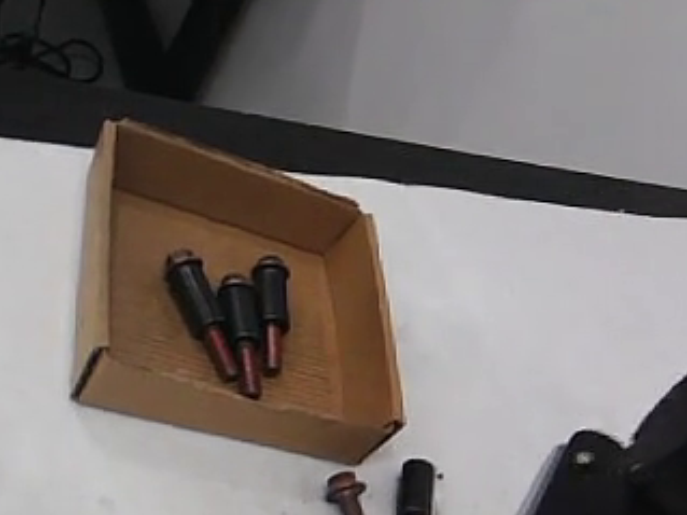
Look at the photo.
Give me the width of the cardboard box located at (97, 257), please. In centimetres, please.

roughly 16.0 cm

